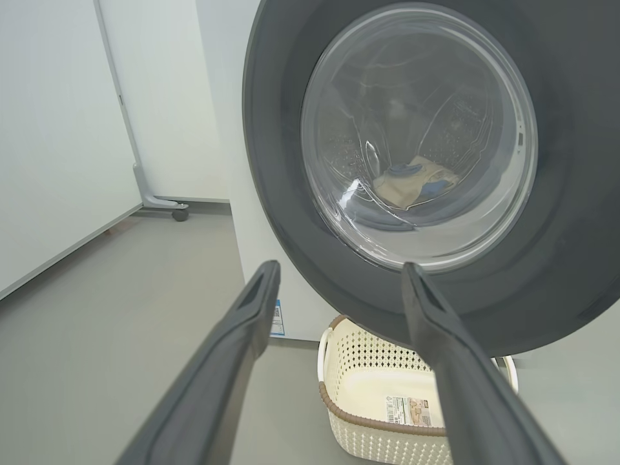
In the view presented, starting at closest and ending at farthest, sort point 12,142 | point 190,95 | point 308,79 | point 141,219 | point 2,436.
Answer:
point 308,79, point 2,436, point 12,142, point 190,95, point 141,219

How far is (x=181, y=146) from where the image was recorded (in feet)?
3.868

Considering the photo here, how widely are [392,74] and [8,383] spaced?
968mm

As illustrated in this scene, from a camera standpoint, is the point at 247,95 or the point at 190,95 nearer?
the point at 247,95

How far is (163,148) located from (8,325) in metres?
0.697

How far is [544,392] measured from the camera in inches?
22.11

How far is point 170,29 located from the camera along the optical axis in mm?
977

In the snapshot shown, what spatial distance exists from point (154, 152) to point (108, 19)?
439 mm

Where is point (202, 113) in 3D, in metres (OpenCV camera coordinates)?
(-0.364, -0.406, 1.093)

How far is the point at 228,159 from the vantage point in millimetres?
519

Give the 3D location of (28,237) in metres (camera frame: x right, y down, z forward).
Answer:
(-0.772, 0.015, 0.906)

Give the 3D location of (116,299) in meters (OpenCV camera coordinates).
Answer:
(-0.537, 0.188, 0.922)

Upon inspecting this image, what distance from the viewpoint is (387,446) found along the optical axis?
0.434m

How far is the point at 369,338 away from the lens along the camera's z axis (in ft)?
2.030

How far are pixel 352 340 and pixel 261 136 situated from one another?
41.4 centimetres

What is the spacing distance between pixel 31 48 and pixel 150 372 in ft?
2.897

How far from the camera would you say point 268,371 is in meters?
0.673

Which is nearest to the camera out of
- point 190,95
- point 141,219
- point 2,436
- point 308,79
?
point 308,79

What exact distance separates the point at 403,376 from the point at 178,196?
42.11 inches

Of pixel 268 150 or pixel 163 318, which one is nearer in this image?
pixel 268 150

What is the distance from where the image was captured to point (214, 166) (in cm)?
118.3

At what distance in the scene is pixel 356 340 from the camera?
2.030 feet

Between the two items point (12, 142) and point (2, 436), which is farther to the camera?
point (12, 142)
